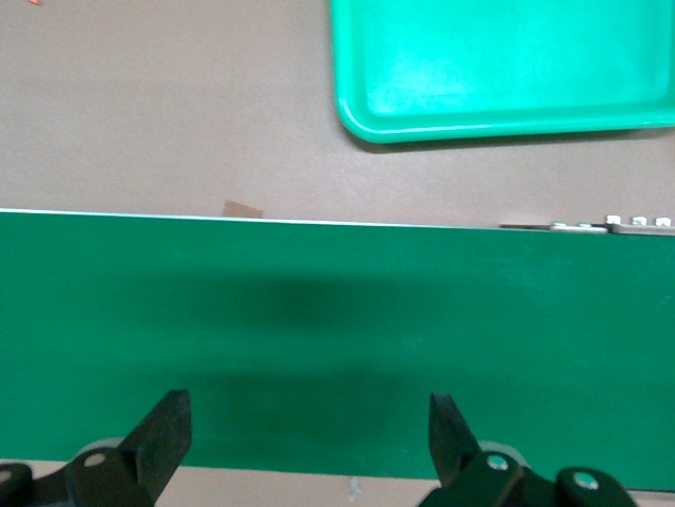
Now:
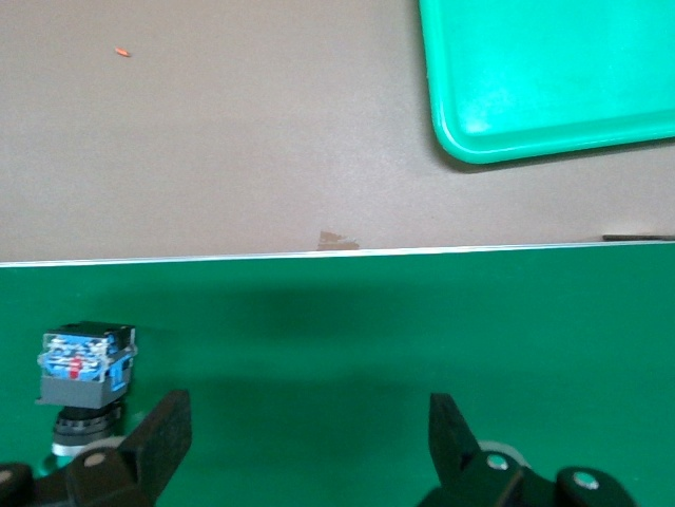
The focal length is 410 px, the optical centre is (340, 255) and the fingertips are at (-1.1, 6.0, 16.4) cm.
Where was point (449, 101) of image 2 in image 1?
[353, 79]
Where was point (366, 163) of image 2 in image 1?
[274, 135]
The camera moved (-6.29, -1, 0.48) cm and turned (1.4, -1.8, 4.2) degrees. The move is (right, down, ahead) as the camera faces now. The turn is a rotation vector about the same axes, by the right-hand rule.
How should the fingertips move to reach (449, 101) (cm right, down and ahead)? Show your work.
In image 1: (353, 79)
Lens distortion: small
Without the rotation = (353, 79) rotated by (-1.4, 1.8, -4.2) degrees = (353, 90)
Disparity in x = 353 - 449 = -96 px
Pixels from centre = 353 - 340 = 13 px
Depth = (focal length · move right - pixels from centre · move ahead) / disparity = (410 · (-6.29) - 13 · 0.48) / (-96) = (-2578.9 - 6.24) / (-96) = -2585.14 / (-96) = 26.9 cm
Right of the camera = (x - centre x) · depth / focal length = (449 - 340) · 26.9 / 410 = 7.2 cm
Down from the camera = (y - centre y) · depth / focal length = (101 - 255) · 26.9 / 410 = -10.1 cm
From the fingertips = (right, down, depth) - fingertips = (7.2, -10.1, 26.9) - (-1.1, 6.0, 16.4) = (8.3, -16.1, 10.5) cm
Between the fingers? no
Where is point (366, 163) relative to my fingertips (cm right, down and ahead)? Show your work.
In image 1: (274, 135)
Lens distortion: small
Without the rotation = (274, 135) rotated by (-1.4, 1.8, -4.2) degrees = (279, 151)
Disparity in x = 279 - 366 = -87 px
Pixels from centre = 279 - 340 = -61 px
Depth = (focal length · move right - pixels from centre · move ahead) / disparity = (410 · (-6.29) - (-61) · 0.48) / (-87) = (-2578.9 - (-29.28)) / (-87) = -2549.62 / (-87) = 29.3 cm
Right of the camera = (x - centre x) · depth / focal length = (366 - 340) · 29.3 / 410 = 1.9 cm
Down from the camera = (y - centre y) · depth / focal length = (163 - 255) · 29.3 / 410 = -6.6 cm
From the fingertips = (right, down, depth) - fingertips = (1.9, -6.6, 29.3) - (-1.1, 6.0, 16.4) = (3.0, -12.6, 12.9) cm
Between the fingers? no
